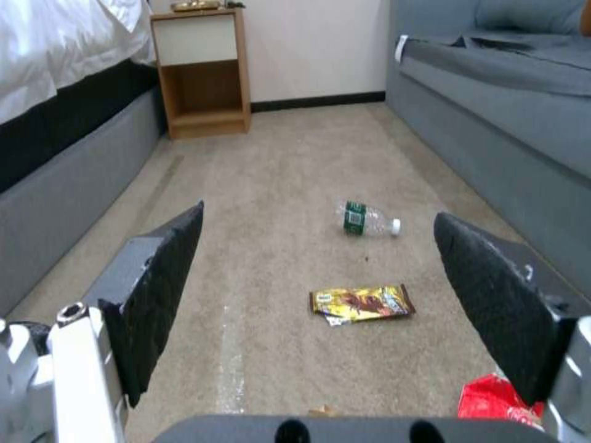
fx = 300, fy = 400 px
Distance of the bottle at (369, 219) from the lens, in m? Number only. 0.813
If you stretched a string from point (241, 42) straight to the bottle at (369, 219), how long would it be, in m? Number only. 1.103
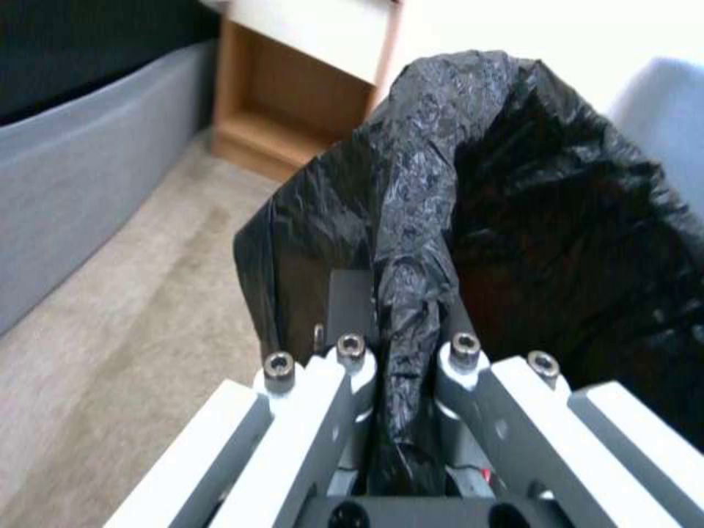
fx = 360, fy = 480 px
Distance of point (133, 37) from the lens, in m? Number only. 0.655
If you stretched a string from the bag at (558, 221) straight to point (639, 385), how long would it be, in m? Number only. 0.087
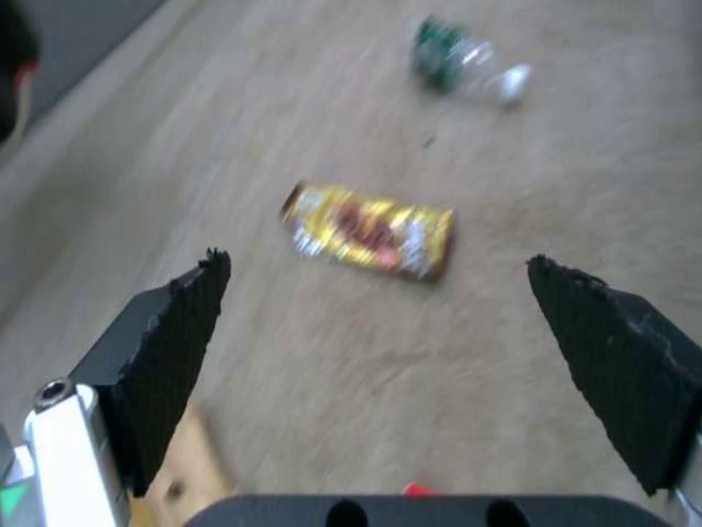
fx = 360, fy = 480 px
Distance of the wrapper at (370, 230) from the lens, in m? Number only. 0.408
If you stretched a string from the wrapper at (370, 230) straight to the bottle at (469, 61), how long would it be, in m? Number only. 0.230
